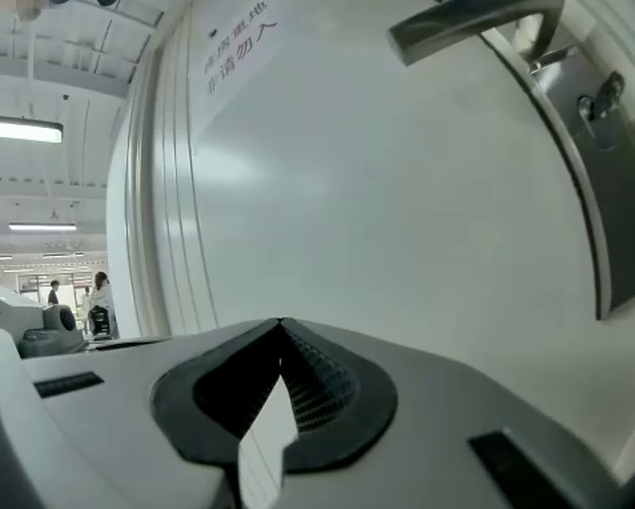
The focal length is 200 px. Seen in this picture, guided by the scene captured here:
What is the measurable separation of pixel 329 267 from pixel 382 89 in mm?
156

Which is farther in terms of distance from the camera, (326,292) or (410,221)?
(326,292)

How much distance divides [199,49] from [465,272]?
0.623 meters

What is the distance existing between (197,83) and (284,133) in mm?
311

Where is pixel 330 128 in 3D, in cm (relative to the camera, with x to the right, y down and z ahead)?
(1.5, -11.1, 15.9)

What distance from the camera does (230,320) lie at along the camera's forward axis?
25.5cm

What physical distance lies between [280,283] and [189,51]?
63.0 cm

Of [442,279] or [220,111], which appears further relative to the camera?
[220,111]

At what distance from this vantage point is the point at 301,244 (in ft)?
0.615

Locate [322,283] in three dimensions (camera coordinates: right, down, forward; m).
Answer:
(0.005, 0.025, 0.180)

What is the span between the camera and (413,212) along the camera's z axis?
5.44 inches

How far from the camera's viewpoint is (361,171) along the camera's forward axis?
0.152 m

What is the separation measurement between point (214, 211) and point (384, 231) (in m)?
0.227

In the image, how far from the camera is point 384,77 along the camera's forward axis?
127 millimetres

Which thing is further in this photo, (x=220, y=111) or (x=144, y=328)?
(x=144, y=328)

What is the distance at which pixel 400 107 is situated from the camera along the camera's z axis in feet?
0.420

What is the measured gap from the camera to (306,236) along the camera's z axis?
18.4 centimetres

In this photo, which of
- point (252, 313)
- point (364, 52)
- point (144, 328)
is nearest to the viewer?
point (364, 52)

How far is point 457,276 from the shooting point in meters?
0.128

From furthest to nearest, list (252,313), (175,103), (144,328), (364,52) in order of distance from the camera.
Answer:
(144,328) → (175,103) → (252,313) → (364,52)

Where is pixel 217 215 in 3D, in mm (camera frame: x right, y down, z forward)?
(-138, -52, 253)

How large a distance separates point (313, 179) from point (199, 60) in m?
0.442

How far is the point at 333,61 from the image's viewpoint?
144 mm
